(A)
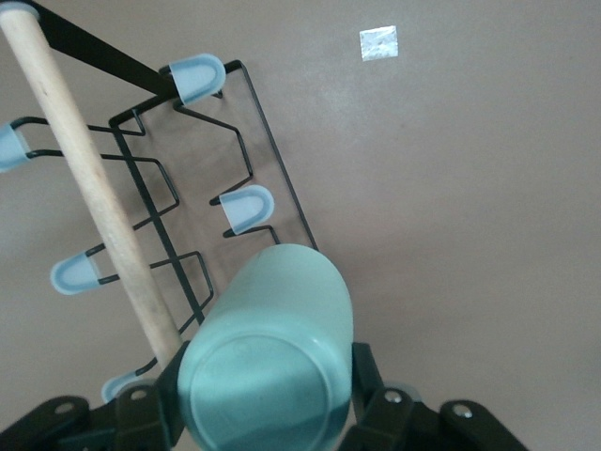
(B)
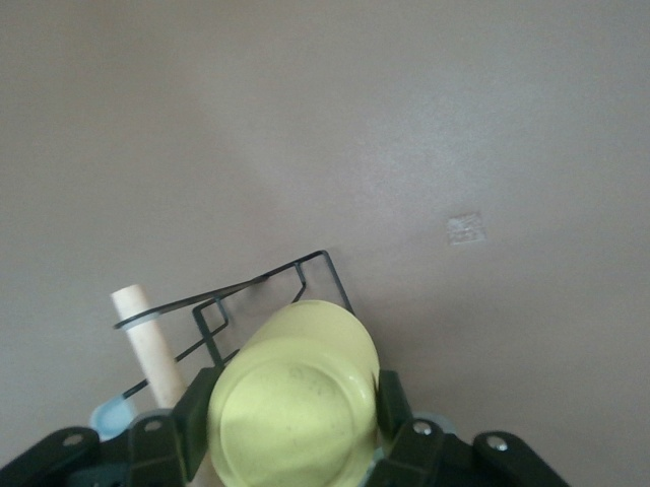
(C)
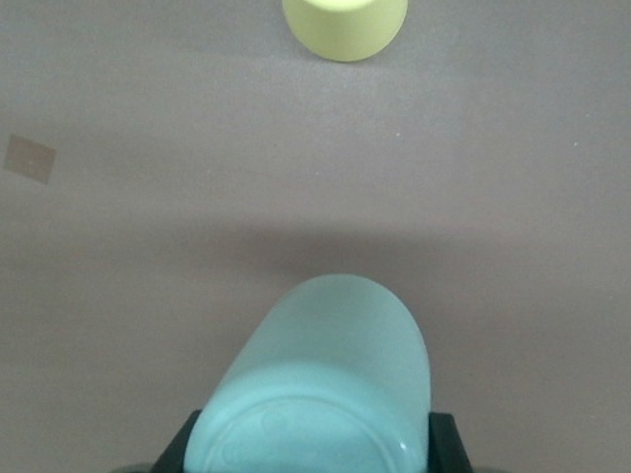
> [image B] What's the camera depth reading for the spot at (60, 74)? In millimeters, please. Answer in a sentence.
The camera is separated from the spot at (60, 74) by 383 millimeters.
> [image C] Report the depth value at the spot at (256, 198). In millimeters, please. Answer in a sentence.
The spot at (256, 198) is at a depth of 336 millimeters.
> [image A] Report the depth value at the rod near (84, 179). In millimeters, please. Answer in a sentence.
The estimated depth of the rod near (84, 179) from the camera is 147 millimeters.
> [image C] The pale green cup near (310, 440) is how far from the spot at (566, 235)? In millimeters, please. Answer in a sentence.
The vector from the spot at (566, 235) to the pale green cup near (310, 440) has a length of 272 millimeters.
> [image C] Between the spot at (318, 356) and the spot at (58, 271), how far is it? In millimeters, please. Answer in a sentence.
The spot at (58, 271) and the spot at (318, 356) are 291 millimeters apart.
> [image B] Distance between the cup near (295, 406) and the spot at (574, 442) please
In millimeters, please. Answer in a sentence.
Between the cup near (295, 406) and the spot at (574, 442), the distance is 290 millimeters.
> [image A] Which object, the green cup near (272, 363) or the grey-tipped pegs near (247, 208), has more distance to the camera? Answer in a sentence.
Measured from the camera, the farther of the green cup near (272, 363) and the grey-tipped pegs near (247, 208) is the grey-tipped pegs.
